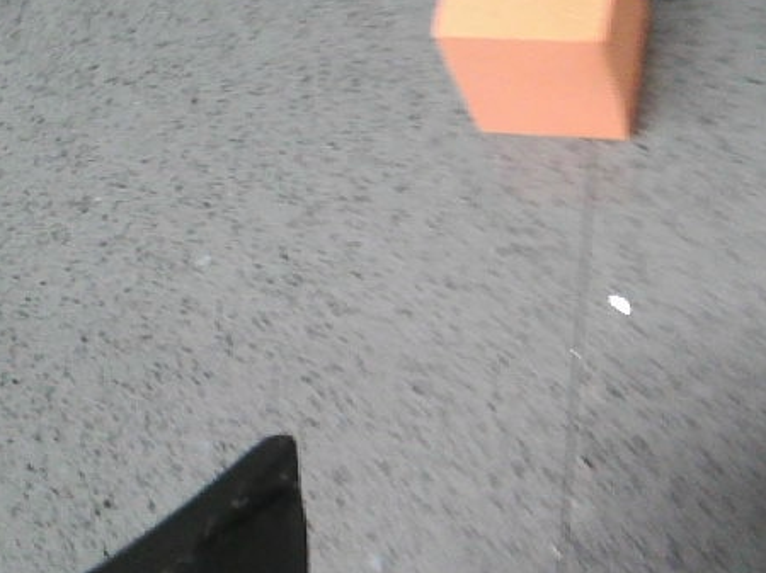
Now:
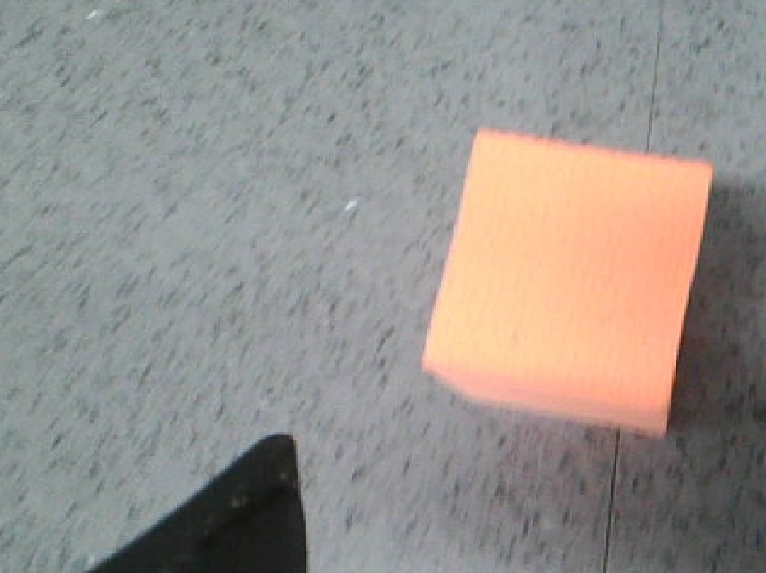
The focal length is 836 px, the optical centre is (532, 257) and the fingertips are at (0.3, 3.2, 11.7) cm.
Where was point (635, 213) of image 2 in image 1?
out of view
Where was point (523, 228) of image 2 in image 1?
out of view
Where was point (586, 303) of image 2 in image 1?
out of view
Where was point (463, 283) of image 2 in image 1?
out of view
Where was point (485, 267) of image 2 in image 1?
out of view
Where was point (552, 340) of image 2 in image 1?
[525, 12]
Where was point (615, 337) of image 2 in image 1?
[570, 5]
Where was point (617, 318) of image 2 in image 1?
out of view
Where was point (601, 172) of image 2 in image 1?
out of view
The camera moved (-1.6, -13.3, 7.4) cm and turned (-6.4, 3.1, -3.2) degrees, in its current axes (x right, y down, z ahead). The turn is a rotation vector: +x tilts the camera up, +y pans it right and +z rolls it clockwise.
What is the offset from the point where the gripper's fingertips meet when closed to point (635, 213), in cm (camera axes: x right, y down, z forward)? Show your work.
Same point in image 1: out of view, so can't triangulate
Depth by eye ≈ 20.5 cm
Right of the camera = (x − centre x) × depth ÷ focal length = (635 − 532) × 20.5 ÷ 836 = 2.5 cm
Down from the camera = (y − centre y) × depth ÷ focal length = (213 − 257) × 20.5 ÷ 836 = -1.1 cm
From the fingertips = (right, down, depth) − fingertips = (2.5, -1.1, 20.5) − (0.3, 3.2, 11.7) = (2.2, -4.3, 8.8) cm
If I closed now, would that point be between the fingertips? no
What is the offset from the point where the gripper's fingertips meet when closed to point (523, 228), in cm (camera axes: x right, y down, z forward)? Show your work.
Same point in image 1: out of view, so can't triangulate
Depth by eye ≈ 20.6 cm
Right of the camera = (x − centre x) × depth ÷ focal length = (523 − 532) × 20.6 ÷ 836 = -0.2 cm
Down from the camera = (y − centre y) × depth ÷ focal length = (228 − 257) × 20.6 ÷ 836 = -0.7 cm
From the fingertips = (right, down, depth) − fingertips = (-0.2, -0.7, 20.6) − (0.3, 3.2, 11.7) = (-0.5, -3.9, 8.9) cm
If I closed now, would that point be between the fingertips? no
